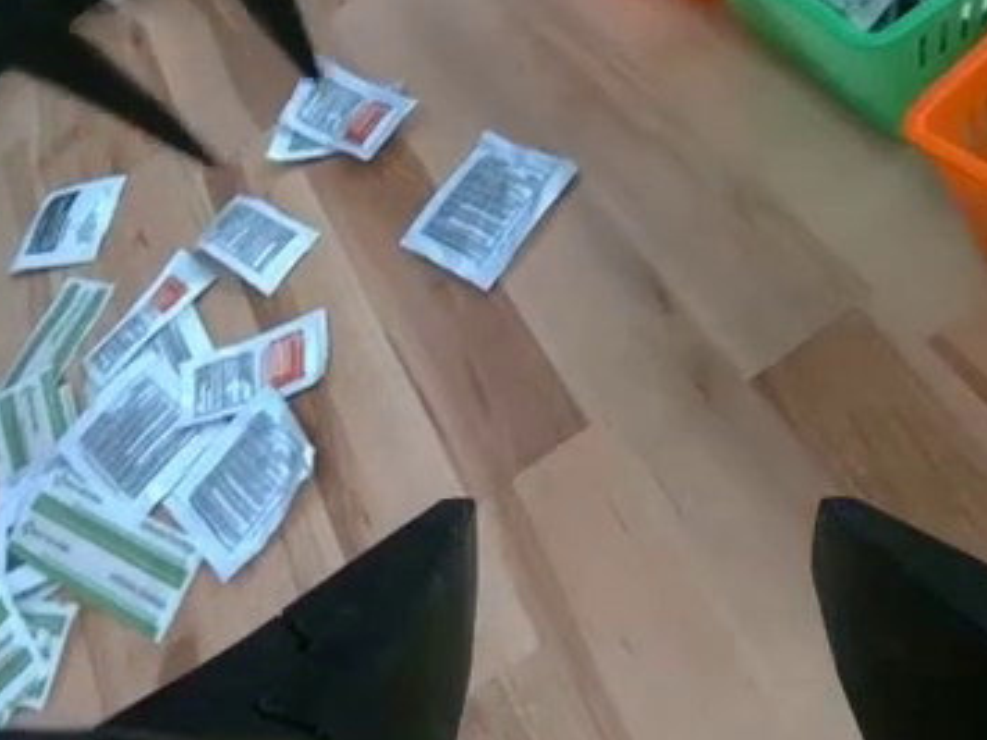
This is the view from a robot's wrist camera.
Moving sideways, through which edge could the green strip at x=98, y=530 leave the frame after the shorter trip: right or left?
left
Which direction of camera yaw, right or left, would take the green strip farther from the middle of the image?
right
